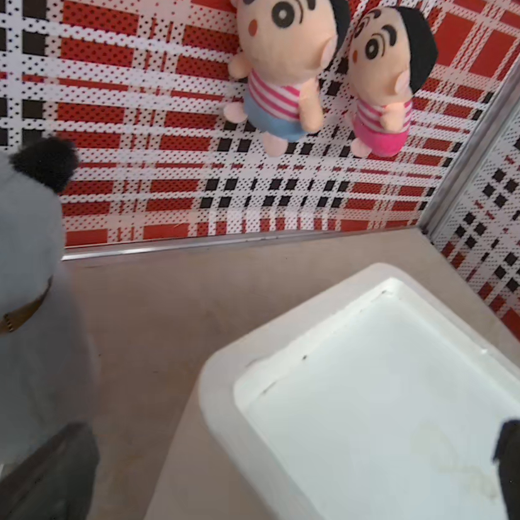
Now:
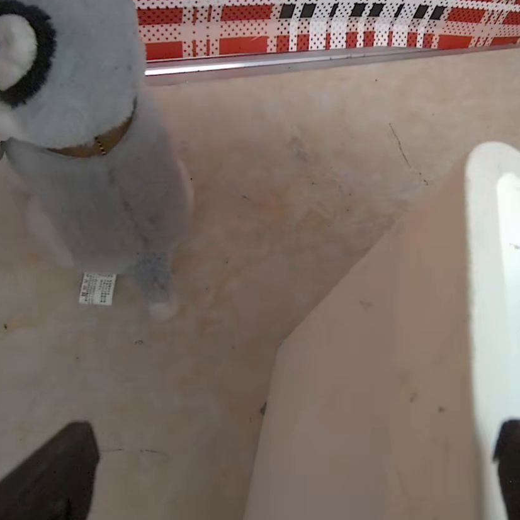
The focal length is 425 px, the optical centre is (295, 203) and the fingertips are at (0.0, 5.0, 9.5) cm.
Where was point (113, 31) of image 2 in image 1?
[36, 223]
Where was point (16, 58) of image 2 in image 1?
out of view
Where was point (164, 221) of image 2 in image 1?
[65, 398]
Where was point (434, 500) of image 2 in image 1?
out of view
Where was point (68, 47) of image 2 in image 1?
out of view
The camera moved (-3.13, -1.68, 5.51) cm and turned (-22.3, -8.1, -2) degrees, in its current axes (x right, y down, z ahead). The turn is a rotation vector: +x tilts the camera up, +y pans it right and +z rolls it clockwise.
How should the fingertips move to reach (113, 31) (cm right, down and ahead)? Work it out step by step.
In image 1: (36, 223)
Lens distortion: small, but non-square pixels can throw off triangulation
Depth ≈ 24.7 cm
Right of the camera ≈ -10.6 cm
Down from the camera ≈ -9.4 cm
Offset = (right, down, depth) − fingertips = (-10.6, -9.4, 24.7) − (0.0, 5.0, 9.5) = (-10.6, -14.4, 15.2) cm
Would the fingertips close on that exact spot? no
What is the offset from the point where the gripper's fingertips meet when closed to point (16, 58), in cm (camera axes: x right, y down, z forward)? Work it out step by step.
In image 1: out of view, so can't triangulate
Depth ≈ 20.5 cm
Right of the camera ≈ -13.5 cm
Down from the camera ≈ -6.6 cm
Offset = (right, down, depth) − fingertips = (-13.5, -6.6, 20.5) − (0.0, 5.0, 9.5) = (-13.5, -11.6, 11.0) cm
Would the fingertips close on that exact spot? no
